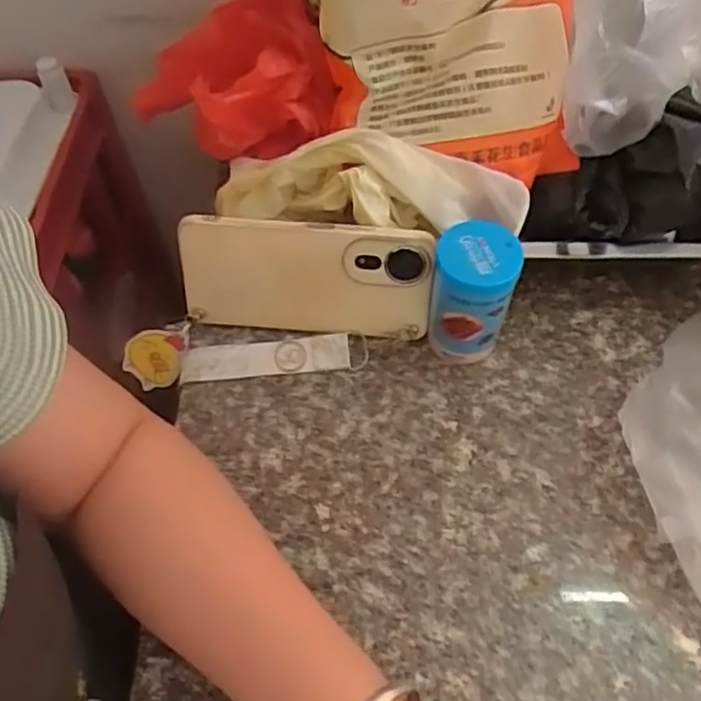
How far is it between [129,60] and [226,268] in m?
0.319

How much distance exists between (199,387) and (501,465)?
0.658ft

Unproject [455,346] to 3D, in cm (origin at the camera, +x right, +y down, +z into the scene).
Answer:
(6.8, -0.2, 42.1)

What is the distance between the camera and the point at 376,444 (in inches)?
16.06

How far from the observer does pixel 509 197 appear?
1.293 ft

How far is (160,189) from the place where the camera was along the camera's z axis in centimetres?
72.8

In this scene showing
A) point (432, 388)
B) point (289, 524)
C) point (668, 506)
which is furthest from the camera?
point (432, 388)

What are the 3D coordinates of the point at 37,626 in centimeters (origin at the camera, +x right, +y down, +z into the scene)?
(-12.4, 10.9, 25.7)

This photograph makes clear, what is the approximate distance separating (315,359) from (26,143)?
1.204ft

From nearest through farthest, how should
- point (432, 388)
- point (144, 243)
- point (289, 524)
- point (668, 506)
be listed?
1. point (668, 506)
2. point (289, 524)
3. point (432, 388)
4. point (144, 243)

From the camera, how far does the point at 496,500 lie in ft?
1.269

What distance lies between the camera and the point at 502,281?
1.188 ft

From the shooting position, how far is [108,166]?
65.5 centimetres

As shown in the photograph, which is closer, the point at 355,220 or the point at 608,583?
the point at 608,583

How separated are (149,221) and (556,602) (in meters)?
0.579

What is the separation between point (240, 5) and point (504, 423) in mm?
333

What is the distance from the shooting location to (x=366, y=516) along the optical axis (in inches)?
15.08

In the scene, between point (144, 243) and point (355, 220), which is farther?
point (144, 243)

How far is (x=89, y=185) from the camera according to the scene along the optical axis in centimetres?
64.1

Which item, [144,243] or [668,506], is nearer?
[668,506]

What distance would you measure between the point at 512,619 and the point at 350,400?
16.0 centimetres

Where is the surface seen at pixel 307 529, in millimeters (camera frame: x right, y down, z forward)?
(-25, 104, 381)

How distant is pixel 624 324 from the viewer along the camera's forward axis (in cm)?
45.1
